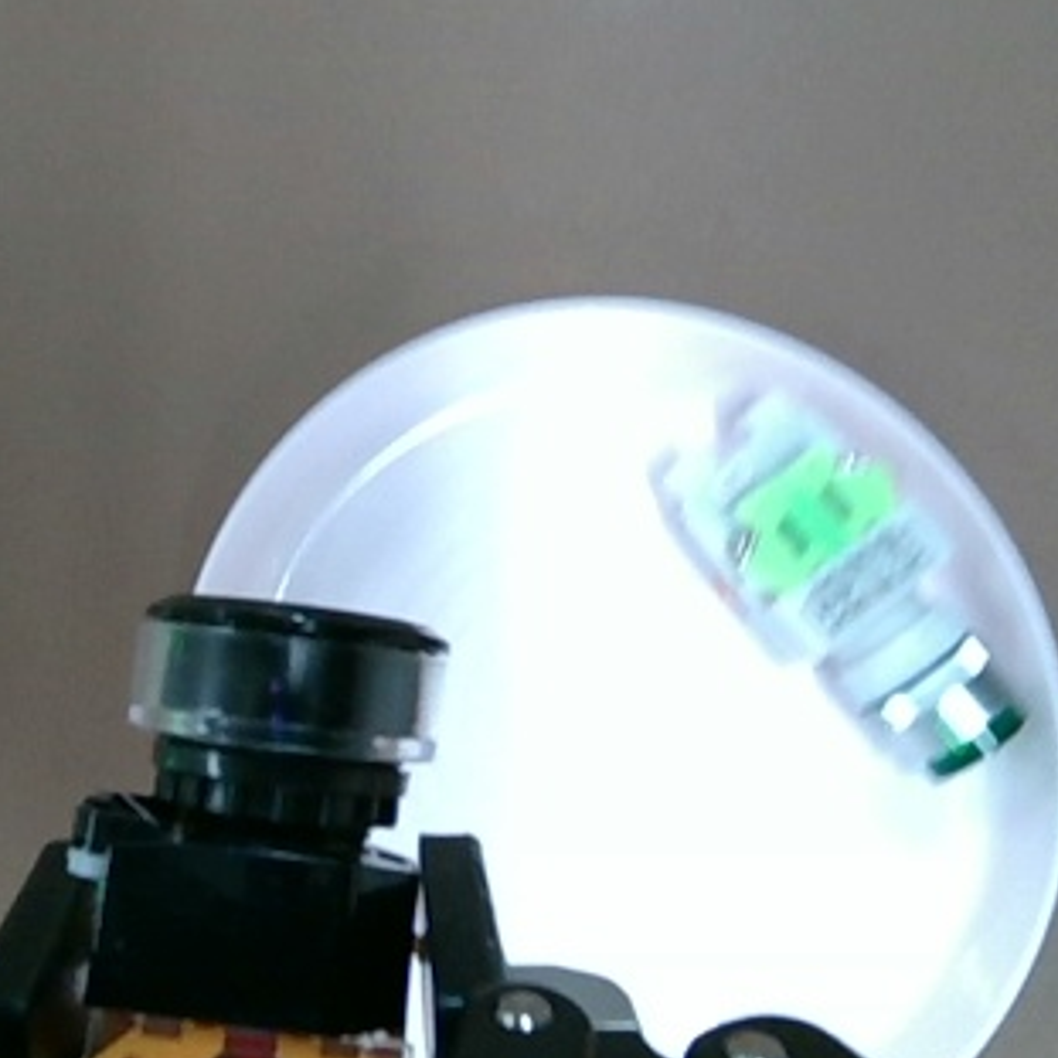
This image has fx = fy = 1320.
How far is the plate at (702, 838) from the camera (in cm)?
26.7
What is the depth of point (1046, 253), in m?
0.31
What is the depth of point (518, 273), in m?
0.32
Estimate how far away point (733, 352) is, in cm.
29.3
